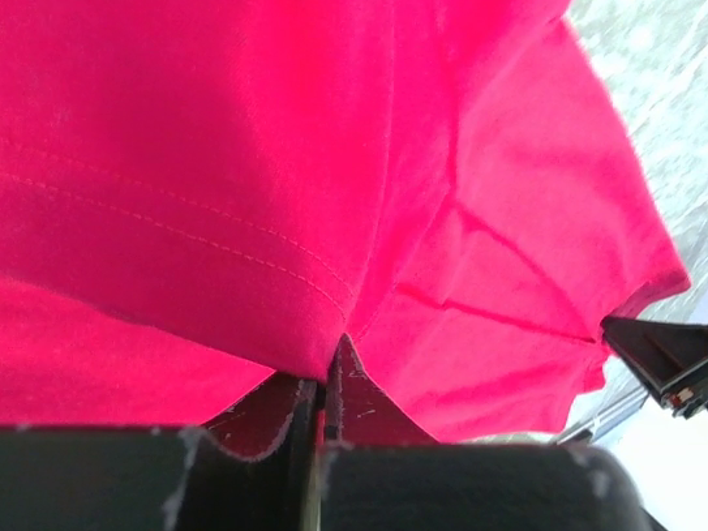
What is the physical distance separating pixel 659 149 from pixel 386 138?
0.268 metres

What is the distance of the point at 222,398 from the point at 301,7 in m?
0.155

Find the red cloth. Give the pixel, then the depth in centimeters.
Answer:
[325, 355], 12.0 centimeters

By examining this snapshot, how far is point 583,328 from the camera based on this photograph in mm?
436

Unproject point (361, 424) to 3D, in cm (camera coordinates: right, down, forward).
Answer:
(0.1, 2.5, 8.0)

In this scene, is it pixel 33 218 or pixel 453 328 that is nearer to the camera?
pixel 33 218

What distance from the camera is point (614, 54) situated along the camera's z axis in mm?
268

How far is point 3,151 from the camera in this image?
0.127 meters

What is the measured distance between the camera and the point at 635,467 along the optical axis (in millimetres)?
844

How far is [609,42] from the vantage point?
0.260 meters

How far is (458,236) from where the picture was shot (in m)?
0.251

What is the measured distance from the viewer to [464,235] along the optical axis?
0.256 meters

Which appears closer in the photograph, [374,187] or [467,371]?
[374,187]

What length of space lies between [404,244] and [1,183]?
150 mm

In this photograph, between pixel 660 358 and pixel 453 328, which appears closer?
pixel 453 328

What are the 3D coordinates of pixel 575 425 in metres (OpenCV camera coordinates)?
(0.282, 0.204, 0.641)

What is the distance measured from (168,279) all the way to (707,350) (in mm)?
433

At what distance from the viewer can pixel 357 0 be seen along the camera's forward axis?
153mm
